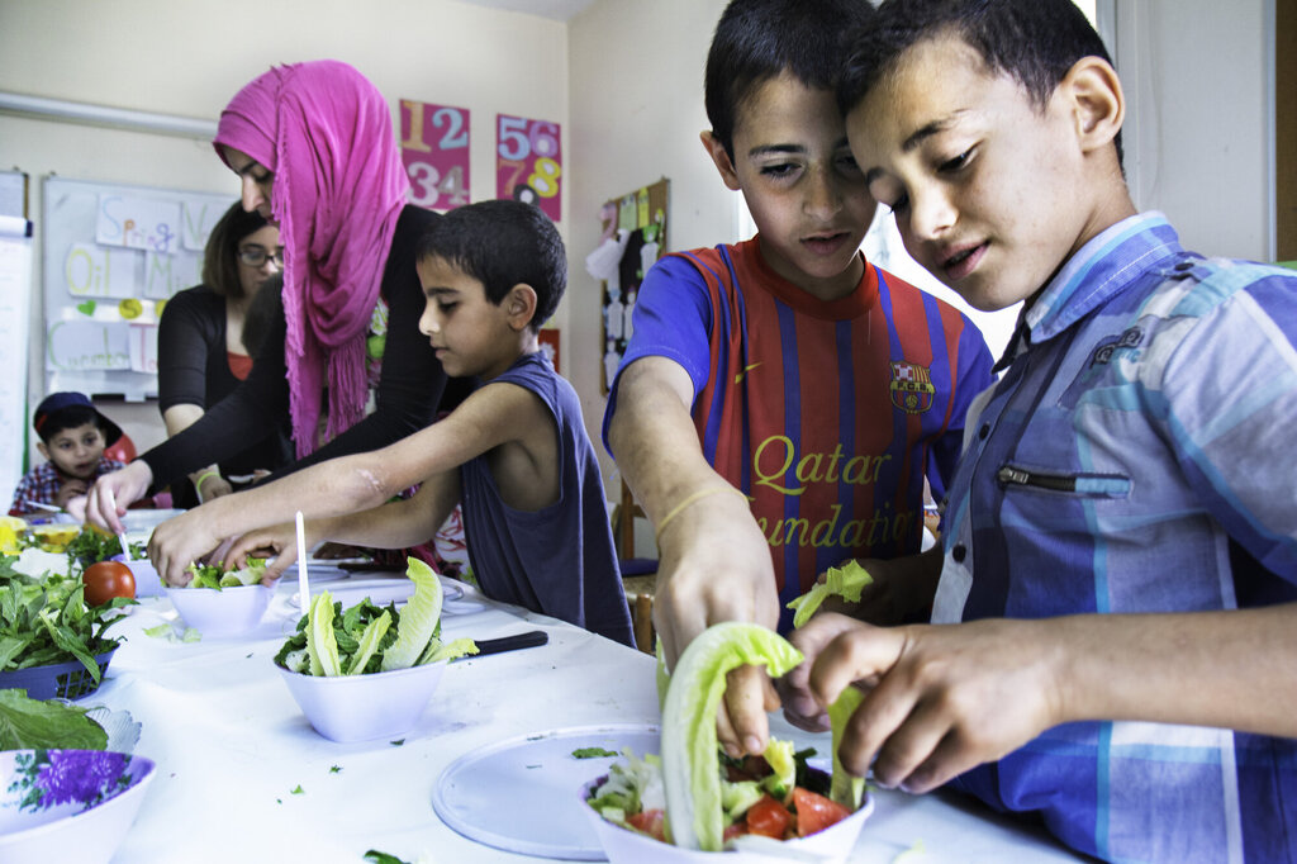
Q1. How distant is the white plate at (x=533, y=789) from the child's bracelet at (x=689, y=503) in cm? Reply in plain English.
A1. Around 23.2cm, point to point.

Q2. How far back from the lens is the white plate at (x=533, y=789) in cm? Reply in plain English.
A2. Roughly 79.1cm.

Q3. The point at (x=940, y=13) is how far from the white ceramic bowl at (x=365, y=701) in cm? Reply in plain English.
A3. The distance is about 66.2cm.

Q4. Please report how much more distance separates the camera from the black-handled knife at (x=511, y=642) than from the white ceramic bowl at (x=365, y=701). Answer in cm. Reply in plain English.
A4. Approximately 30.0cm.

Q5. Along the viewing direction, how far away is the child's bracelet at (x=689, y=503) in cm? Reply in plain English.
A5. 74.1cm or so.

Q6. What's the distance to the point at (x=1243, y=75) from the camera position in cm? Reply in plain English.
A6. Roughly 155.3cm from the viewpoint.

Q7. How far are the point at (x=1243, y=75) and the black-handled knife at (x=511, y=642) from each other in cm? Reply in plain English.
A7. About 123.5cm.

